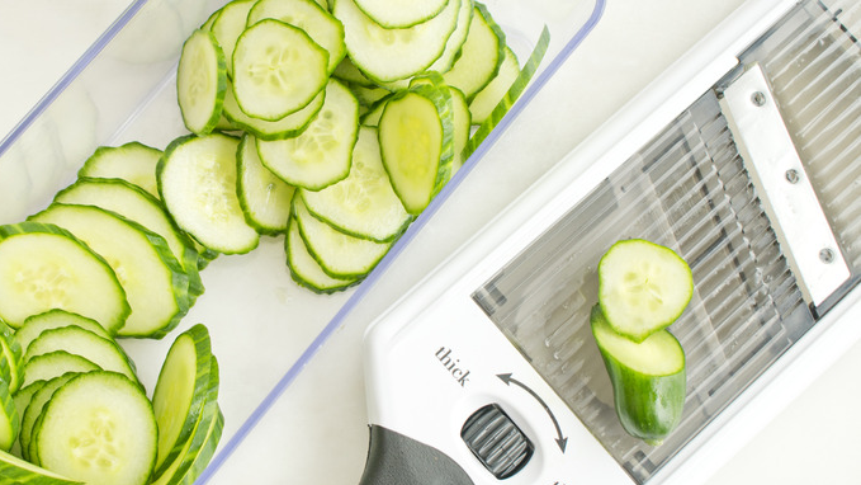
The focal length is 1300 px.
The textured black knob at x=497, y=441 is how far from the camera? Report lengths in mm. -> 514 mm
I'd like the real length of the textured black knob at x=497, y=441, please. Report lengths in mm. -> 29 mm
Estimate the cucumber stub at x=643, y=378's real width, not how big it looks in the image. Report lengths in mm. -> 30 mm
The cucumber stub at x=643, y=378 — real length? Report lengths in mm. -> 56 mm
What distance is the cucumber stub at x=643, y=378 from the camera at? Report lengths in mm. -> 495 mm
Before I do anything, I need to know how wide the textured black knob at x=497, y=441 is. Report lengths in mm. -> 20 mm
